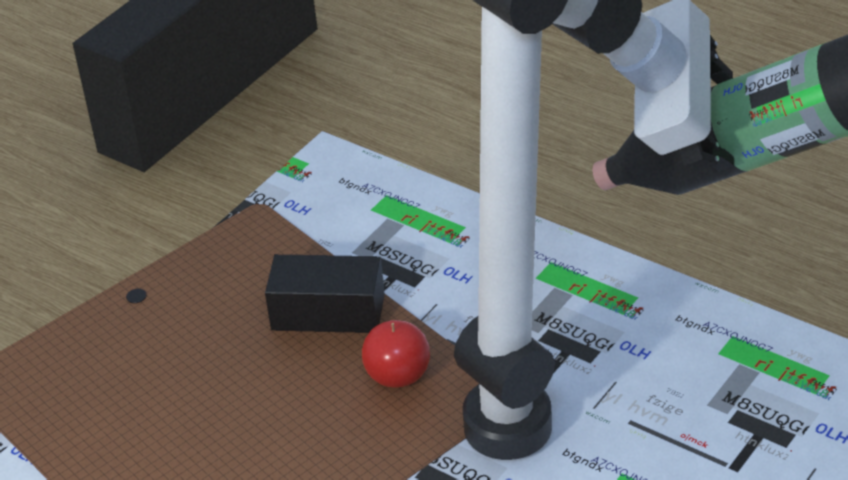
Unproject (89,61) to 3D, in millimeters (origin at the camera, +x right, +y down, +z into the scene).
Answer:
(-597, -319, 3416)

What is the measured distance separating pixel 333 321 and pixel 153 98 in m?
1.597

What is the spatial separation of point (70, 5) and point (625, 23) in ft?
8.162

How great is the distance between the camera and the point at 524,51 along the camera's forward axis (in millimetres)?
1549

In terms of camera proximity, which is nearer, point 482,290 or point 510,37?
point 510,37

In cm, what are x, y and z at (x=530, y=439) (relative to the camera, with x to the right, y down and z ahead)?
(10.1, 18.9, 180.8)

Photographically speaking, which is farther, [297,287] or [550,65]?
[550,65]

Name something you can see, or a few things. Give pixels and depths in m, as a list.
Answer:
- coin (136, 295): 2.033 m

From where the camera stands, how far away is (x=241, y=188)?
3.477 meters

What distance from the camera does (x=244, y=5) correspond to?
11.818 feet

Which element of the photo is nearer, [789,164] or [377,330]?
[377,330]

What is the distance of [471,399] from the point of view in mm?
1839

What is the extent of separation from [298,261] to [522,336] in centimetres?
32.5

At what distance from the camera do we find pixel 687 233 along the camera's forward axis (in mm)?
3303

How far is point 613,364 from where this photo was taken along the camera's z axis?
1.914 metres

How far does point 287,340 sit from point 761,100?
54.7 cm

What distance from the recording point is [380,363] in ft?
6.134

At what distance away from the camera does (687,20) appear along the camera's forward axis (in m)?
1.755
